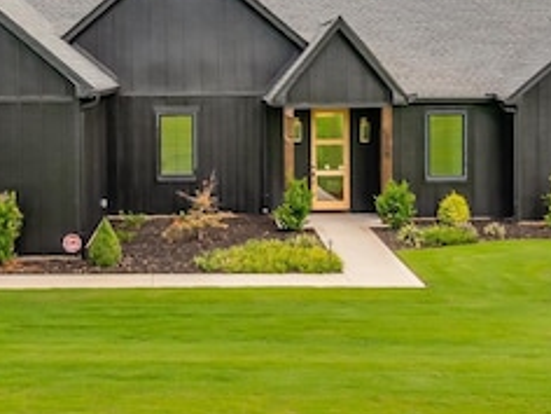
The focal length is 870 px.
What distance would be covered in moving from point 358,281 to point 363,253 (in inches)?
85.6

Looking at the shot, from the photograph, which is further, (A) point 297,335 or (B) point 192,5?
(B) point 192,5

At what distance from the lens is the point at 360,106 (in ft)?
58.6

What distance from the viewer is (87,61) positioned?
17270 millimetres

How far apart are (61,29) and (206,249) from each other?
718cm

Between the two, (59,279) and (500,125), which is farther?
(500,125)

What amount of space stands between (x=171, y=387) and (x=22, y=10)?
37.9 ft

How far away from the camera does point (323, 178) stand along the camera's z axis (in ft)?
64.5

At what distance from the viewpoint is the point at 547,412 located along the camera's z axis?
24.3 feet

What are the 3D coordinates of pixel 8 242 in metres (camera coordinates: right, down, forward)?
(-4.29, 0.56, 13.65)

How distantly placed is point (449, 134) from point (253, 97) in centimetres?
424

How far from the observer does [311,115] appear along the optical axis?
19328 millimetres

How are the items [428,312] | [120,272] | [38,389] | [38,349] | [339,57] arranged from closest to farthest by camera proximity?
[38,389], [38,349], [428,312], [120,272], [339,57]

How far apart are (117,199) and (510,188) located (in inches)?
328

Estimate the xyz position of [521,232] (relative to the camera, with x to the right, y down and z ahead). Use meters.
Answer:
(4.71, 0.45, 17.42)

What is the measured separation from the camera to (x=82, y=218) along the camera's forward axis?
47.2 ft

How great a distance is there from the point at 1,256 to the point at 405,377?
7.80 metres

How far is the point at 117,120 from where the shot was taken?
60.7 ft

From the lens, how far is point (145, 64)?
1845cm

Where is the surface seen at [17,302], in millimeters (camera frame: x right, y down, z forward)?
(-3422, 1264, 11371)

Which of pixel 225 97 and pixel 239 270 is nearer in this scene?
pixel 239 270

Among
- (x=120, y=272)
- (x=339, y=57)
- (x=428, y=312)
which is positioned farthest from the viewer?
(x=339, y=57)

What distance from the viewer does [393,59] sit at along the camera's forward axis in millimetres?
19575
